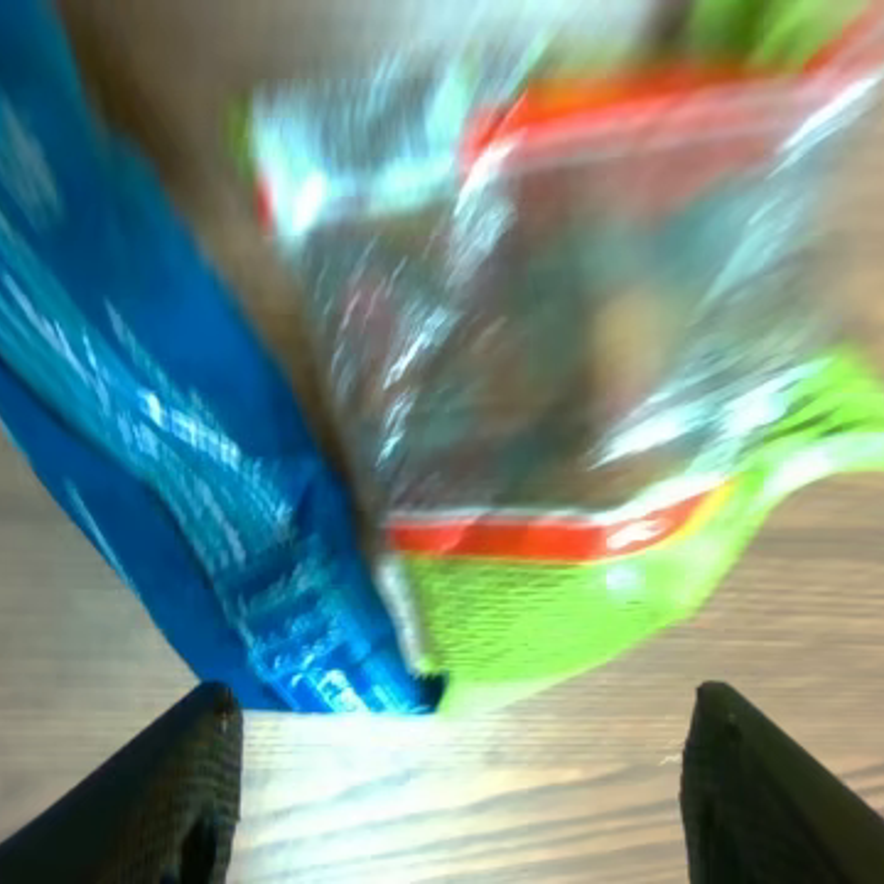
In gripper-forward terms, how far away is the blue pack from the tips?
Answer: 6.1 cm
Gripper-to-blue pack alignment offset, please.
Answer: left 5.7 cm and up 2.7 cm
